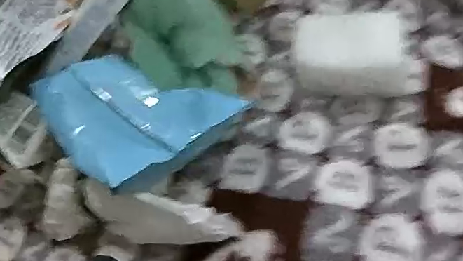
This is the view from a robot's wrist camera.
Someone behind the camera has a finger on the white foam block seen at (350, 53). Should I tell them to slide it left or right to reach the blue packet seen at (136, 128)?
Left.
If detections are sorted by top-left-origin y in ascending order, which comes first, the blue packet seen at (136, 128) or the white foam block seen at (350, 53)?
The white foam block.
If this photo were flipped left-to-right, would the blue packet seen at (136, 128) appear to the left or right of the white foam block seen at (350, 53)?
Right.
